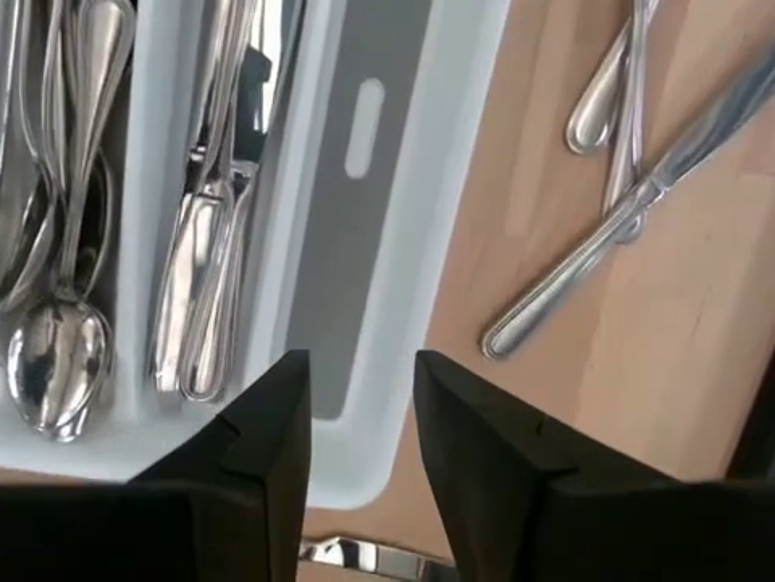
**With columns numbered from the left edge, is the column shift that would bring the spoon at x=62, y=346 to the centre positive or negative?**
positive

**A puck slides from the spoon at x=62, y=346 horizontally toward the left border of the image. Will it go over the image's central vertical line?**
no

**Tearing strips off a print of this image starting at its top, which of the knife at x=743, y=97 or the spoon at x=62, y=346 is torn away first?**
the knife

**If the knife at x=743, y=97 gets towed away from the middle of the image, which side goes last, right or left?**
left

